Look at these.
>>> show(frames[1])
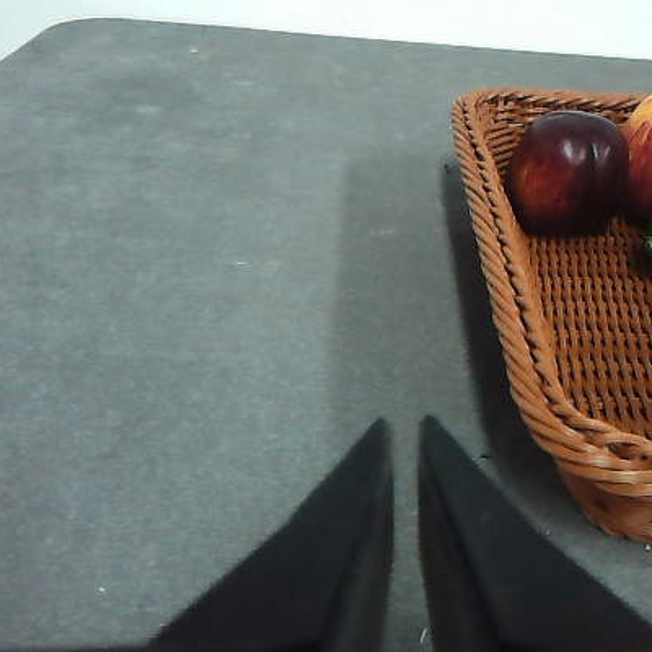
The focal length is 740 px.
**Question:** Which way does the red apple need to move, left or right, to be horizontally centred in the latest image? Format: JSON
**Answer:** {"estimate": "left"}

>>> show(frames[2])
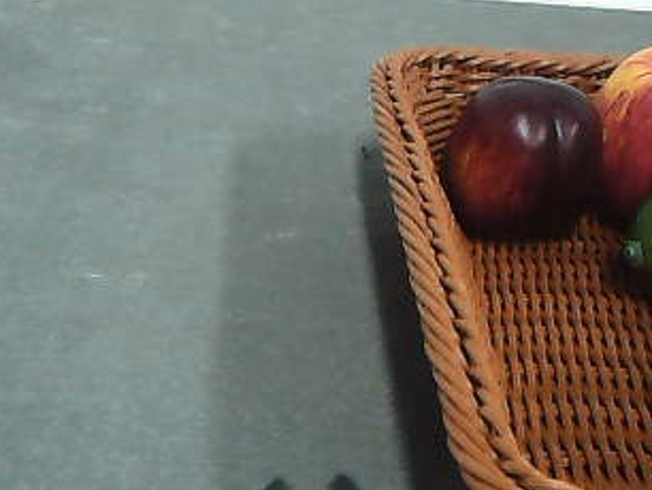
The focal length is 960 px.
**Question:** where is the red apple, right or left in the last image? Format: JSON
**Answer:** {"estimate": "right"}

